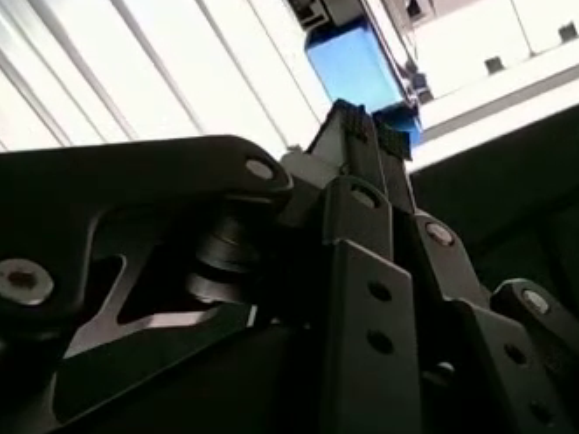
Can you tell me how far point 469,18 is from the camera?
1.136 feet

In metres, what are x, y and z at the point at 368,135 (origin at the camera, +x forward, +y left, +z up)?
(0.155, -0.018, 0.018)

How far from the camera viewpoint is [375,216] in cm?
11.9

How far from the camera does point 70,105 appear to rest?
0.398 meters

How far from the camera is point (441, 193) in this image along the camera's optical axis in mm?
1335

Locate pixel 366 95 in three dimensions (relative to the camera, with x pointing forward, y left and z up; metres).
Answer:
(0.205, -0.023, 0.036)

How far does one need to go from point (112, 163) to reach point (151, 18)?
0.942ft

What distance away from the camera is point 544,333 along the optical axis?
0.363 ft

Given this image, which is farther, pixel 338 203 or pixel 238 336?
pixel 338 203

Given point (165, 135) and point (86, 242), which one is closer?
point (86, 242)

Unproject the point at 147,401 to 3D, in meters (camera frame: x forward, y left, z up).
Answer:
(0.072, 0.014, -0.019)

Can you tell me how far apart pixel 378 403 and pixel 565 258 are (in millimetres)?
1428

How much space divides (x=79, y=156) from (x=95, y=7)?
29.6 centimetres

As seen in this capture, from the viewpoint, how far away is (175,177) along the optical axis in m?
0.102

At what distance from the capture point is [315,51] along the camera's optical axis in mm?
199

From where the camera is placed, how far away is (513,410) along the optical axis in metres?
0.081

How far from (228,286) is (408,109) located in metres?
0.117

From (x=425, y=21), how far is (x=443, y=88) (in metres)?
0.040

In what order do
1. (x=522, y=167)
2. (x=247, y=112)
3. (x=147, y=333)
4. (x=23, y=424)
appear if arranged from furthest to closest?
(x=522, y=167) → (x=247, y=112) → (x=147, y=333) → (x=23, y=424)

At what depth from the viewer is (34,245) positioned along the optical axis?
0.257 feet

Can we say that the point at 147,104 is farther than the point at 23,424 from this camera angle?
Yes

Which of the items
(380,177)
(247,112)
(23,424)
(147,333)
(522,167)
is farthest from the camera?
(522,167)

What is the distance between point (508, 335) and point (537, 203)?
131.3 centimetres
